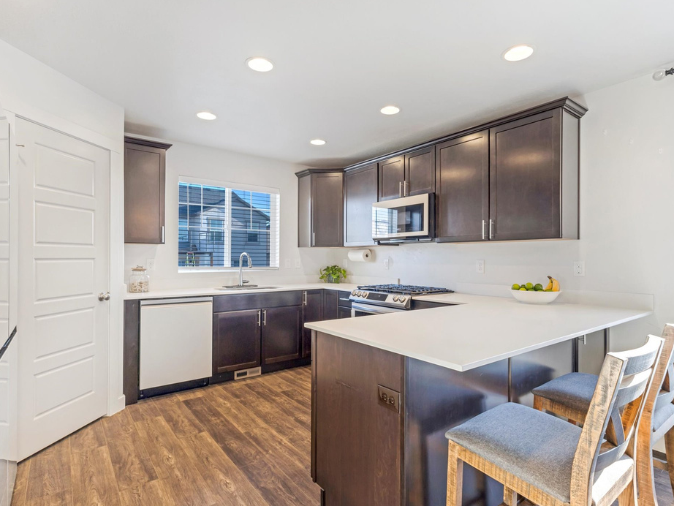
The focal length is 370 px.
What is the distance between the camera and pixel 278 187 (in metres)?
4.74

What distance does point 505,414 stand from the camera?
141cm

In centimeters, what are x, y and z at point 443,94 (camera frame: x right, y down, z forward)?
(79, -117, 275)

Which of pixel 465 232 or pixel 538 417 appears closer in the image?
pixel 538 417

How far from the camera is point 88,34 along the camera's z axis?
6.78 feet

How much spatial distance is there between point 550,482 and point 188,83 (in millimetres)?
2949

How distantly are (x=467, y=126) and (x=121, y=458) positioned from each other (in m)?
3.69

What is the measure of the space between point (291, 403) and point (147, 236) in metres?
2.03

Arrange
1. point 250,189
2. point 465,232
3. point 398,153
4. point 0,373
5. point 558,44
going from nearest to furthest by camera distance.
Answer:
point 0,373 < point 558,44 < point 465,232 < point 398,153 < point 250,189

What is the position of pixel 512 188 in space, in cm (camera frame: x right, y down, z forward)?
(134, -49, 282)

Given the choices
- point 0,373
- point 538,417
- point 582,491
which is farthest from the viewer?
point 0,373

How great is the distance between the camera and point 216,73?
247cm

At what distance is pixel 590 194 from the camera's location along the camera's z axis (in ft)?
8.80

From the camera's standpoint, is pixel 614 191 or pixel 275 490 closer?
pixel 275 490

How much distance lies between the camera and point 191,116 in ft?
10.6

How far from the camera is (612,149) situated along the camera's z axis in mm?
2581

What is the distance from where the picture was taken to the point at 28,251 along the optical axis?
7.64 feet

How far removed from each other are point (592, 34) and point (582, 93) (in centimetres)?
83

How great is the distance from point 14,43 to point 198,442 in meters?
2.68

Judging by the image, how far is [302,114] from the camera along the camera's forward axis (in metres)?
3.14

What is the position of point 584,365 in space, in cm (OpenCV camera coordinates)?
(179, 82, 263)

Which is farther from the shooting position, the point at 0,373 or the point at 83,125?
the point at 83,125

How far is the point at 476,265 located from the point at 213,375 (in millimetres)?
2749
